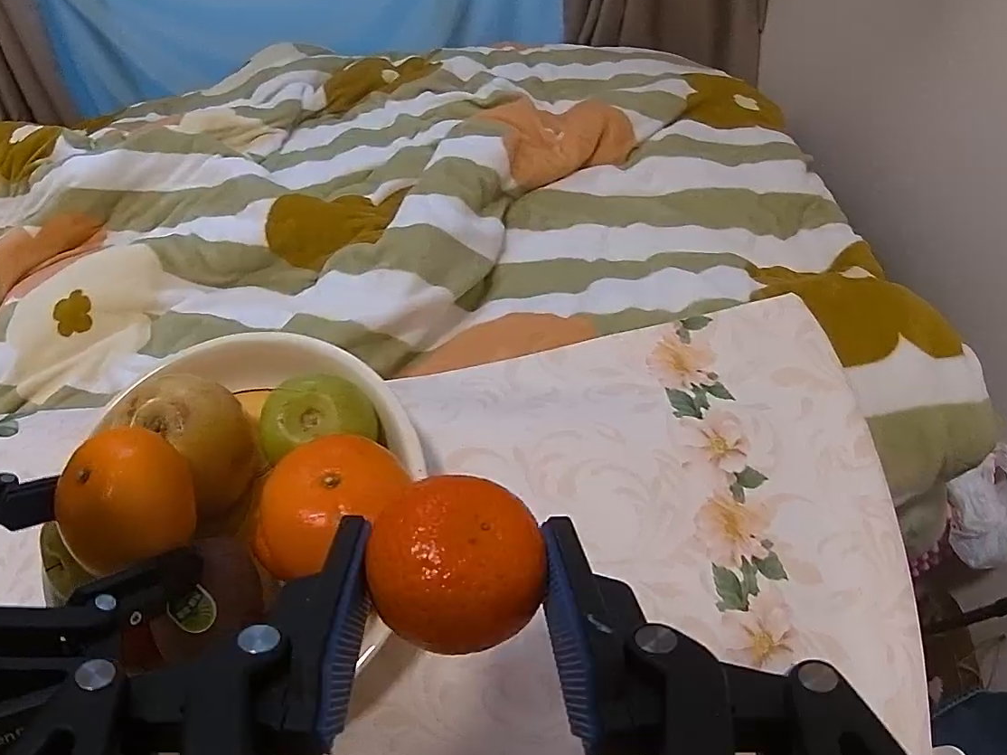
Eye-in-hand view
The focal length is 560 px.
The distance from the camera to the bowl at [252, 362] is 11 inches.
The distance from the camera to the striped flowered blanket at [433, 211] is 23 inches.
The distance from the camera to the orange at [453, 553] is 4 inches.
